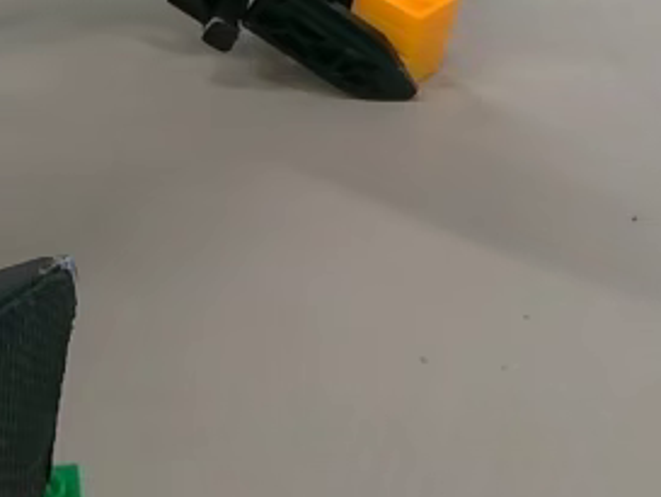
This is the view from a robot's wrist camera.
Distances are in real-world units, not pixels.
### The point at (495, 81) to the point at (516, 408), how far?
approx. 16.7 centimeters

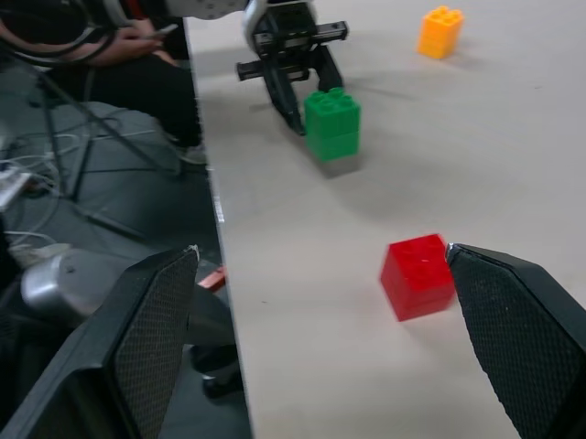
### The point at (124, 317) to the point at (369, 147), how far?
approx. 26.4 centimeters

